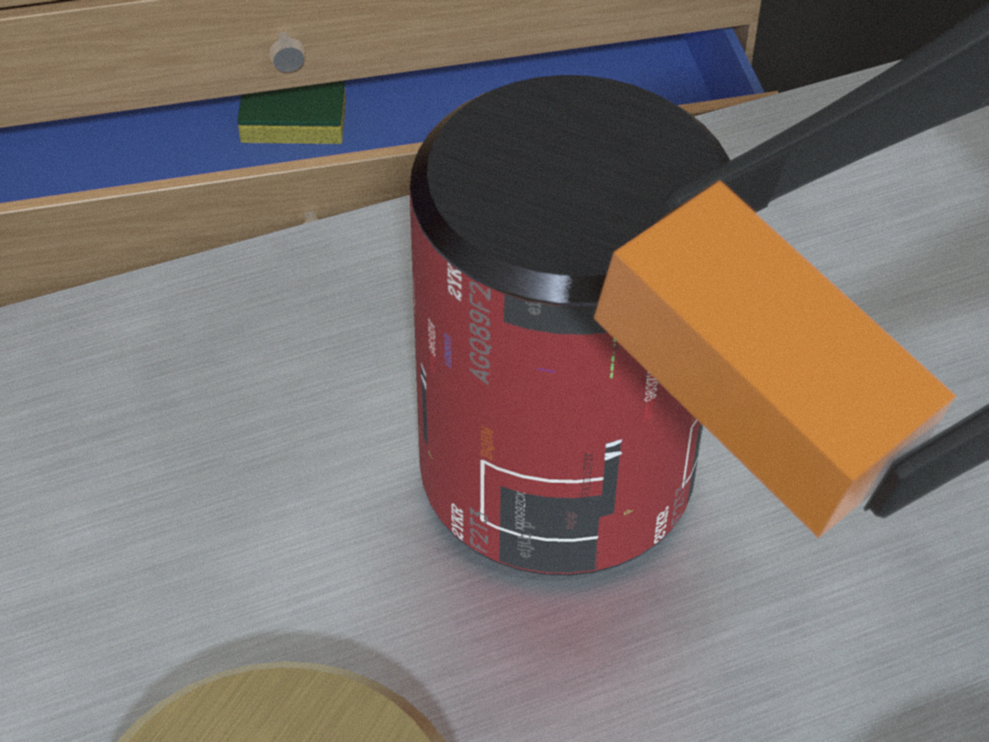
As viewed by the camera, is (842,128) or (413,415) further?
(413,415)

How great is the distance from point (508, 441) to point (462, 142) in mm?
71

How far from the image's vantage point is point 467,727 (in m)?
0.429

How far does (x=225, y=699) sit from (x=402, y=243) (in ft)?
0.603

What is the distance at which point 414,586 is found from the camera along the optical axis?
1.496ft

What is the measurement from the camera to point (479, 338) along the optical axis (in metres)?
0.395

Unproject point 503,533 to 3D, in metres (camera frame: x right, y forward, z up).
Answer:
(0.002, 0.445, -0.041)

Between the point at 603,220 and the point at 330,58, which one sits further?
the point at 330,58

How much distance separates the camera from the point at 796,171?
32.0cm

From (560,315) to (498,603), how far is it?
0.338ft

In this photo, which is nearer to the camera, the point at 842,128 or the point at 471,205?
the point at 842,128

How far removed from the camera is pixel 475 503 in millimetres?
442

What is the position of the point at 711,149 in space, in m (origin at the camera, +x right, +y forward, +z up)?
(0.049, 0.402, 0.050)

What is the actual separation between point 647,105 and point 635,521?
0.104 m

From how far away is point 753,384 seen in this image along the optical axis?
281mm

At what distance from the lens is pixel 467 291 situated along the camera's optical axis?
0.386 meters

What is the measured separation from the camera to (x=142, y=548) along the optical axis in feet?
1.519
